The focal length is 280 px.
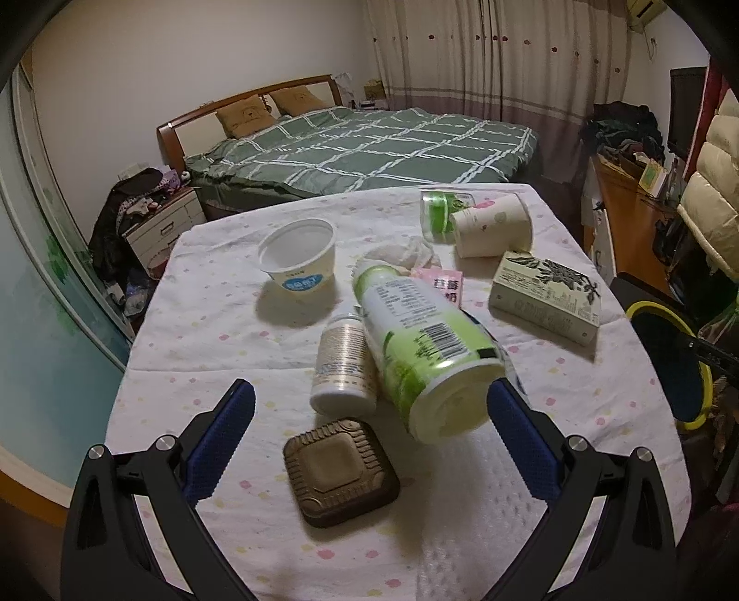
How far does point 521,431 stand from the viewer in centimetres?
7.7

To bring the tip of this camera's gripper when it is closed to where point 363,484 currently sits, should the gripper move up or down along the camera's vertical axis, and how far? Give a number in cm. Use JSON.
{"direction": "down", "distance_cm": 7.1}

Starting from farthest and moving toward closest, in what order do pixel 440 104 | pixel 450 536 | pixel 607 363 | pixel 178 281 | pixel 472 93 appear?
pixel 440 104
pixel 472 93
pixel 178 281
pixel 607 363
pixel 450 536

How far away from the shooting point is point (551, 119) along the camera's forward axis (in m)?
1.86

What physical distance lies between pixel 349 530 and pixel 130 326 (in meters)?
1.94

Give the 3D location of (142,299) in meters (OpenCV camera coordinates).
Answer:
(-1.486, -0.037, 1.453)

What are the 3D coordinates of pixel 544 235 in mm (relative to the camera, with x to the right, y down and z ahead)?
(256, -100, 341)

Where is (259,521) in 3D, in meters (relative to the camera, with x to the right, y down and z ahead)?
(-0.076, 0.154, 0.148)

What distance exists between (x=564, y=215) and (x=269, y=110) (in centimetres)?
264.6

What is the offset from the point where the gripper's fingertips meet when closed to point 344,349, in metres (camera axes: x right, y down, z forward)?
(-0.015, -0.003, 0.070)

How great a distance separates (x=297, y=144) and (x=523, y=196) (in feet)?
5.33

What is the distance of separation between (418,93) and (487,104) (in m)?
0.79

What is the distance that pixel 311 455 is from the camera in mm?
159

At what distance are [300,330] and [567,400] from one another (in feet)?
0.83

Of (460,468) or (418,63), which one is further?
(418,63)

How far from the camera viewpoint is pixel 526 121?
2044 mm

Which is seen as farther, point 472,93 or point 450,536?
point 472,93

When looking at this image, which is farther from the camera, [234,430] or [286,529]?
[286,529]

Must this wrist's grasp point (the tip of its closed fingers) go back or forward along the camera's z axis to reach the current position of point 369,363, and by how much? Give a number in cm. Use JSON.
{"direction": "forward", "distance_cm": 6.4}

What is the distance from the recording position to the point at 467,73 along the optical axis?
204.9 centimetres

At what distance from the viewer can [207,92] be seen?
1534mm

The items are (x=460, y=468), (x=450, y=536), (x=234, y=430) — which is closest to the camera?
(x=234, y=430)

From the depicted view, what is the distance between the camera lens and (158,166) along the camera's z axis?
152.8 centimetres

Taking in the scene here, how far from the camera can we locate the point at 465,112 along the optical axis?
7.761ft

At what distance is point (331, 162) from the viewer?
119.1 centimetres

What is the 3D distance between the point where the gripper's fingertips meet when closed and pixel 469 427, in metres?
0.06

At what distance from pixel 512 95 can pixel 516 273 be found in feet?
9.70
